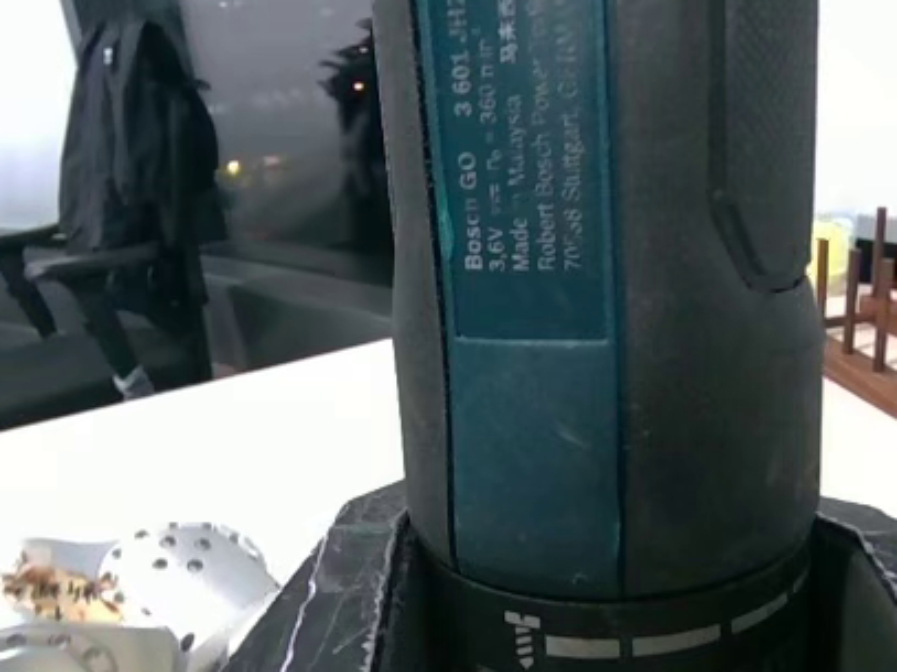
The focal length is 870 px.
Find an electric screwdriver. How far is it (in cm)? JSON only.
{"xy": [598, 51], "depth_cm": 5.9}
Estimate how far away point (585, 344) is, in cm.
6.4
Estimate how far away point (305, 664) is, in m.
0.062
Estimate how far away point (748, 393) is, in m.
0.066
